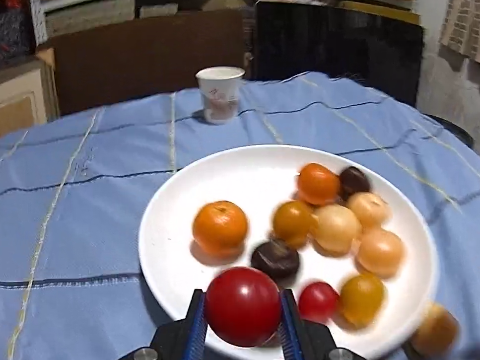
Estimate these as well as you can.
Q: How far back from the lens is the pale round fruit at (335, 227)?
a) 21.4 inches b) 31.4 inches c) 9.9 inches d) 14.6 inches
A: c
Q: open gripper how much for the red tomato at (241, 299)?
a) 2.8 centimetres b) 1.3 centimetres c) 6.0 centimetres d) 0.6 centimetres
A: a
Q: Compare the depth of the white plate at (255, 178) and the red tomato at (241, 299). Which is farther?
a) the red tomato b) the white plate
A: b
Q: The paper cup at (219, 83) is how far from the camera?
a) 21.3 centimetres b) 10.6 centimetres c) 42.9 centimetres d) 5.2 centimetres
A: c
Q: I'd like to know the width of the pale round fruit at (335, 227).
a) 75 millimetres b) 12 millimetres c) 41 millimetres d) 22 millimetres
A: c
